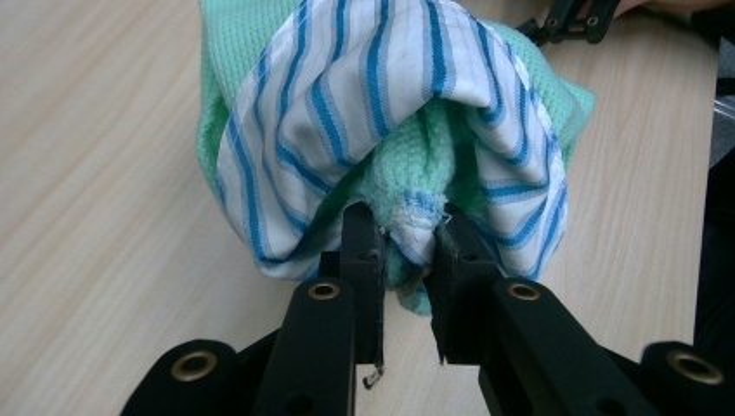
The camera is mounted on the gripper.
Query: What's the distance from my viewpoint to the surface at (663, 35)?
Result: 0.30 m
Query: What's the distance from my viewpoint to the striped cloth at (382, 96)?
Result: 0.07 m
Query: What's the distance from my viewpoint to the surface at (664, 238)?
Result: 0.24 m
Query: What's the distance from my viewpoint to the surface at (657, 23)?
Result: 0.31 m
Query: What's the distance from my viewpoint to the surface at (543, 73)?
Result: 0.10 m
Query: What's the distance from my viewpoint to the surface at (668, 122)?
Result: 0.27 m
